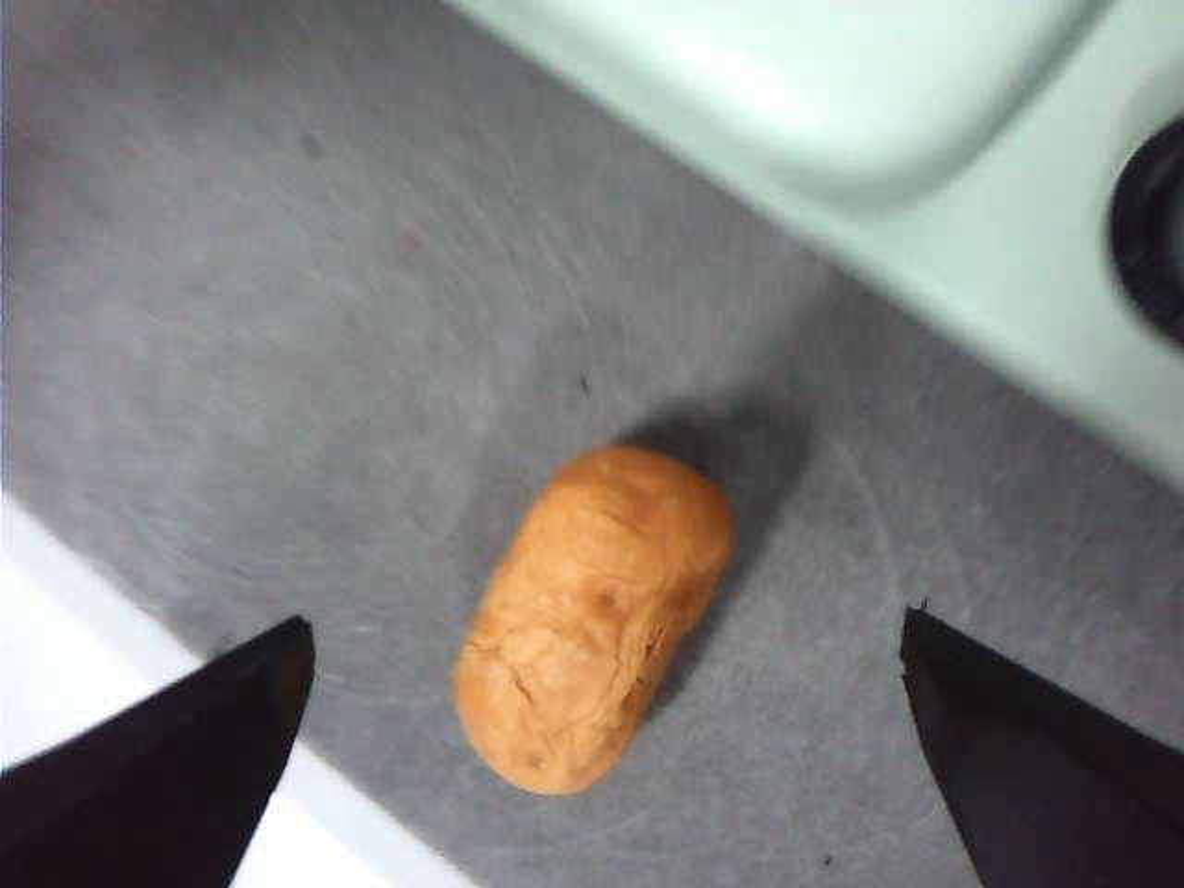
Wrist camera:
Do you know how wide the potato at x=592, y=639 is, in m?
0.046m.
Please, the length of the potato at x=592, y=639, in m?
0.088m.
